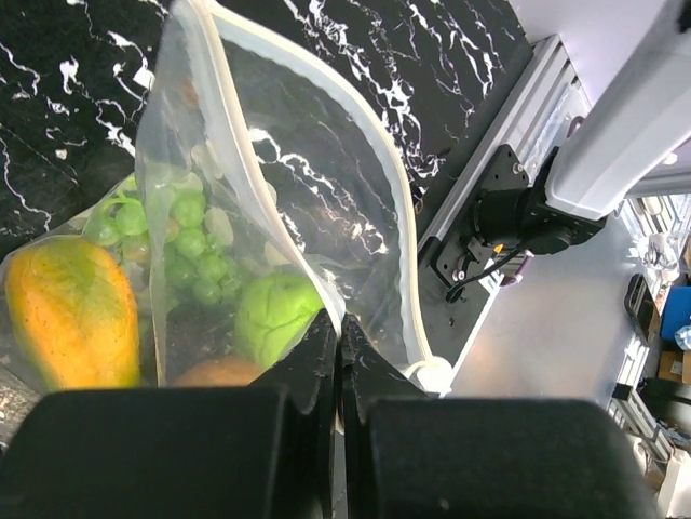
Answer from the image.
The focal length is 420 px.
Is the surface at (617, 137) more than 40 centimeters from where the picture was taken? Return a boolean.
false
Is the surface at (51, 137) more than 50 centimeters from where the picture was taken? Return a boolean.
false
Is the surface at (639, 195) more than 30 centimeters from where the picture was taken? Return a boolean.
true
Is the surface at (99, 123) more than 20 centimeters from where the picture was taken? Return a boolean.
true
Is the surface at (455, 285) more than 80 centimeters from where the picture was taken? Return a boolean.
false
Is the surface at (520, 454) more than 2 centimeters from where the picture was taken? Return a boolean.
true
